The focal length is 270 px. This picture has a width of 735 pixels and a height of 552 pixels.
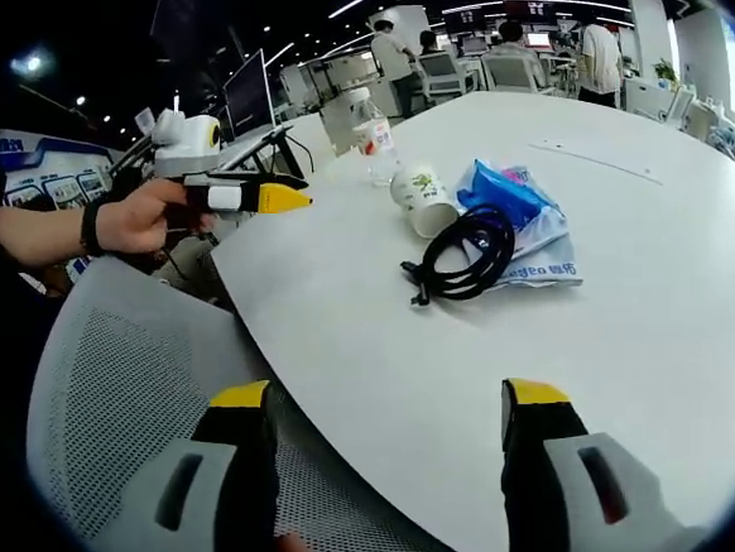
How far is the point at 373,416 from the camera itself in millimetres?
189

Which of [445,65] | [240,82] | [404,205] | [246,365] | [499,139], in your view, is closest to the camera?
[246,365]

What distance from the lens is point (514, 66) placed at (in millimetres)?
1351

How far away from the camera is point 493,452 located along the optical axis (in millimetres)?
137

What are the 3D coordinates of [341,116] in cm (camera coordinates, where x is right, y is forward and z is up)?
(-51.3, 422.2, 287.7)

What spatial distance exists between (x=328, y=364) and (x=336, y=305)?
2.82 inches

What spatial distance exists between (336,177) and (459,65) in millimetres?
2537

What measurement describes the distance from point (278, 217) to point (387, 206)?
9.37 inches

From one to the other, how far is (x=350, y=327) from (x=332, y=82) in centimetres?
560.5

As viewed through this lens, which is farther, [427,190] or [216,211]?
[427,190]

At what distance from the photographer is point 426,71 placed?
7.198ft

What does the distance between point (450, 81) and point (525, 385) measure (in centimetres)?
301.5

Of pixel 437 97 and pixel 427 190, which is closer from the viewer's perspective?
pixel 427 190

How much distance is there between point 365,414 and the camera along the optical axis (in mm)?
192

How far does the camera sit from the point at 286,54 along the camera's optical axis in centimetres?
374.7

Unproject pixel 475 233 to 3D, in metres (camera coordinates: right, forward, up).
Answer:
(0.113, 0.263, 0.045)

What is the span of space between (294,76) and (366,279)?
5628 millimetres

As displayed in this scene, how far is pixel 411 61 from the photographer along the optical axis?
7.857 feet

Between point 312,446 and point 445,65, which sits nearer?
point 312,446

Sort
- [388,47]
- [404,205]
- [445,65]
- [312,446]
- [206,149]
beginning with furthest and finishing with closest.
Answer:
[388,47], [445,65], [404,205], [206,149], [312,446]

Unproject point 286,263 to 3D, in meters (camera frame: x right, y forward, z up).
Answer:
(-0.120, 0.381, 0.018)

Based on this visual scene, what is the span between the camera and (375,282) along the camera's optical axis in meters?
0.291

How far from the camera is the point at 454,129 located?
22.53 inches
